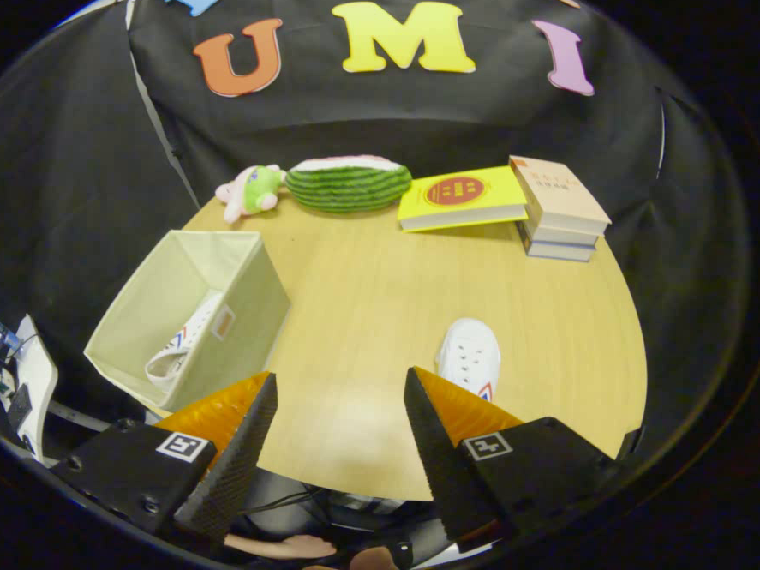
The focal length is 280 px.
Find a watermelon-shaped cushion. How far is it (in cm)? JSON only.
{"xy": [347, 182], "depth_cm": 56.2}
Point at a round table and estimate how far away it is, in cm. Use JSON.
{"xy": [385, 296], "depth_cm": 46.8}
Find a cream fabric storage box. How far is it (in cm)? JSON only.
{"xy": [252, 296], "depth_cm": 37.2}
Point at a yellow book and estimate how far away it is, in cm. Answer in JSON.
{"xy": [464, 198], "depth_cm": 51.4}
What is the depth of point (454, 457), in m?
0.06
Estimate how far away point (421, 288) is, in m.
0.47
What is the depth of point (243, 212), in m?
0.68
